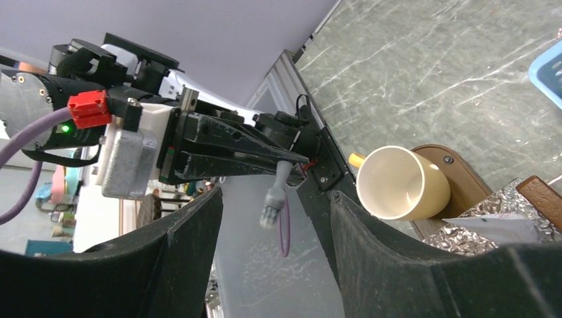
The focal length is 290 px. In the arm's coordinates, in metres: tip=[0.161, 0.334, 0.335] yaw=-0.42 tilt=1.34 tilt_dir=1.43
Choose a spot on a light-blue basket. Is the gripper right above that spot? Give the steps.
Light-blue basket: pixel (545, 69)
Where the gripper would land: (457, 226)
Error right in the image ≈ 0.101 m
Error up in the image ≈ 0.137 m
Image right, in the arm's axes = (cos(yaw), sin(yaw)) = (cos(-0.42), sin(-0.42)) = (0.913, -0.408)
Image up, in the arm's axes = (-sin(yaw), cos(yaw)) = (0.408, 0.913)
Move = error right × image right + error up × image up = 0.101 × (0.913, -0.408) + 0.137 × (0.408, 0.913) = (0.148, 0.084) m
New position = tip + move = (0.161, 0.334) + (0.148, 0.084) = (0.309, 0.418) m
Length of the move = √(0.148² + 0.084²) = 0.170 m
Lined up (within 0.02 m)? 0.170 ≥ 0.02, so no
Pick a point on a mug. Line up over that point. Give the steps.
Mug: pixel (403, 183)
Where the gripper would land: (457, 226)
Error right in the image ≈ -0.067 m
Error up in the image ≈ 0.063 m
Image right, in the arm's axes = (cos(yaw), sin(yaw)) = (cos(-0.42), sin(-0.42)) = (0.913, -0.408)
Image up, in the arm's axes = (-sin(yaw), cos(yaw)) = (0.408, 0.913)
Move = error right × image right + error up × image up = -0.067 × (0.913, -0.408) + 0.063 × (0.408, 0.913) = (-0.035, 0.085) m
New position = tip + move = (0.161, 0.334) + (-0.035, 0.085) = (0.126, 0.419) m
Length of the move = √((-0.035)² + 0.085²) = 0.092 m
Already lined up (within 0.02 m)? 0.092 ≥ 0.02, so no
